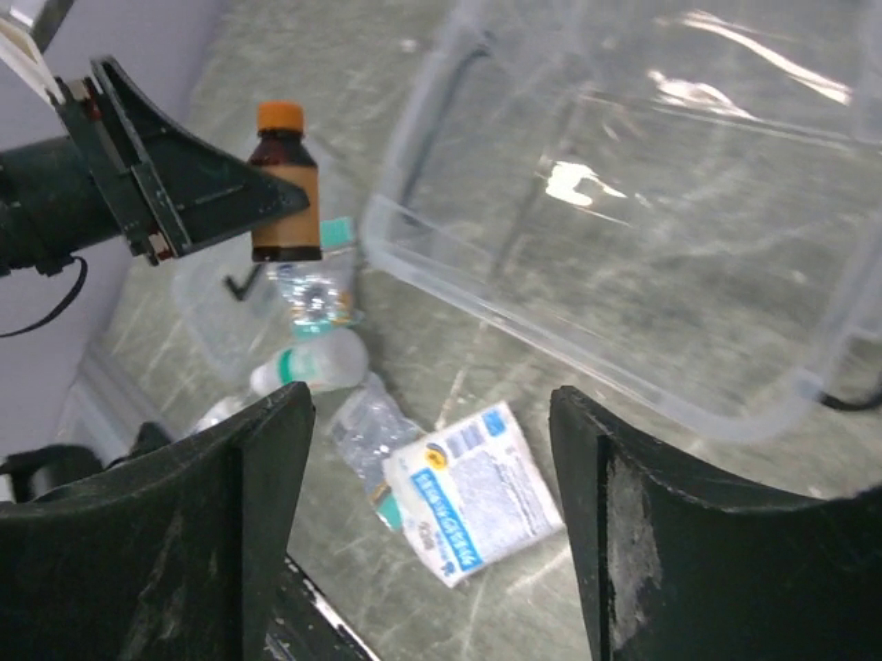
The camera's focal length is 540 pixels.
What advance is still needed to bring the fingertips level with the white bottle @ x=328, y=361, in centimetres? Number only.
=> 15.2
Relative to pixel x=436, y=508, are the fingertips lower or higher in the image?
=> higher
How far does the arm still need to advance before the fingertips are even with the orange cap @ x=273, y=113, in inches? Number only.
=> 9.0
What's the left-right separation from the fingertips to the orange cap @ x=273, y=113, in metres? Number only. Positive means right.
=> -0.107
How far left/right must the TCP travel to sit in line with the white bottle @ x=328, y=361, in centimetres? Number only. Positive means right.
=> -8.8
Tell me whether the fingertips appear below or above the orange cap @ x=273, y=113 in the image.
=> below
